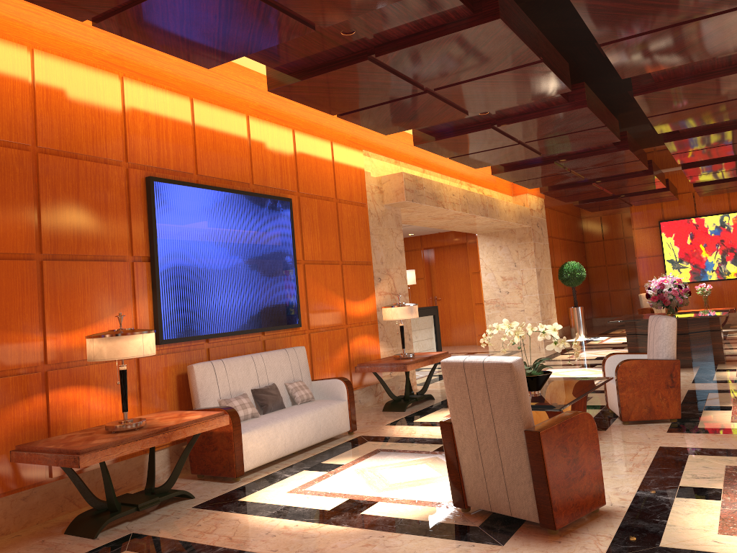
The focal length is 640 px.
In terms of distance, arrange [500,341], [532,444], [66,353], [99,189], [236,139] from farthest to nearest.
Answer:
[500,341]
[236,139]
[99,189]
[66,353]
[532,444]

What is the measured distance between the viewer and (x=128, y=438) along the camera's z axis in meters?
4.10

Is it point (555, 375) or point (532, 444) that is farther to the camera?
point (555, 375)

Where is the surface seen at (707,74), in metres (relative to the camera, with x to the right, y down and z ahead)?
(3.44, -1.79, 6.47)

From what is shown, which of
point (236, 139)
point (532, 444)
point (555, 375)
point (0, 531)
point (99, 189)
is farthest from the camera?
point (555, 375)

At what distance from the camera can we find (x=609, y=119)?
27.3 feet

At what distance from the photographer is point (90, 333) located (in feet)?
16.1

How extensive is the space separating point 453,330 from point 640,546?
14.0 meters

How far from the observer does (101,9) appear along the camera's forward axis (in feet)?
13.0

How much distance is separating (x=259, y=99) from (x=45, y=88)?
2594 mm

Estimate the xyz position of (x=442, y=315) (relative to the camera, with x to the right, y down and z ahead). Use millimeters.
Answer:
(1999, 1735, 17282)

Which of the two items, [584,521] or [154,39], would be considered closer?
[584,521]

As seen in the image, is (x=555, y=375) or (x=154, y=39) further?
(x=555, y=375)

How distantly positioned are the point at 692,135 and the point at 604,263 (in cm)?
1156

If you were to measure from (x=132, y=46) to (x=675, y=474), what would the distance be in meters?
5.47

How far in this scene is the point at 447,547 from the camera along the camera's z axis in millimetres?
3396

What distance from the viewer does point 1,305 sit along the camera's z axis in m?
4.35

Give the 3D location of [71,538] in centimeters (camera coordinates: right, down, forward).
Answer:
(-189, 183, 406)

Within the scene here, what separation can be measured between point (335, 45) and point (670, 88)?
3778 millimetres

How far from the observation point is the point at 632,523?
350 cm

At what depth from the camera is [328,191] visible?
315 inches

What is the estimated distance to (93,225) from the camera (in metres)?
5.04

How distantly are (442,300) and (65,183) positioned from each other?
13268mm
